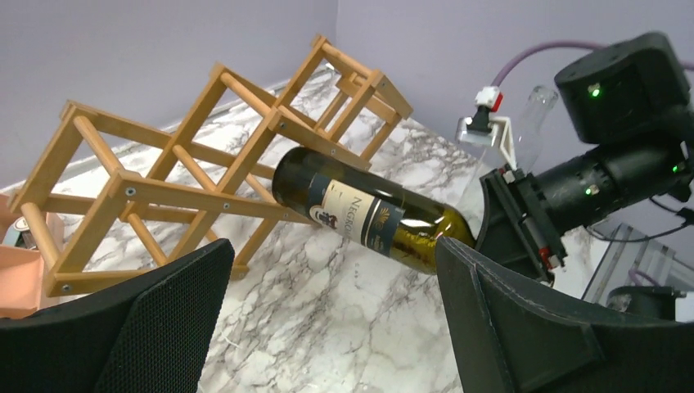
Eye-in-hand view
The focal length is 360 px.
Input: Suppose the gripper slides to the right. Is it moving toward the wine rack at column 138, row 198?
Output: Nope
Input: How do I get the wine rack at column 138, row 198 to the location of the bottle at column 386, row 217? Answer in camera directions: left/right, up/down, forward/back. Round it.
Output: Right by 21 cm, down by 2 cm and forward by 4 cm
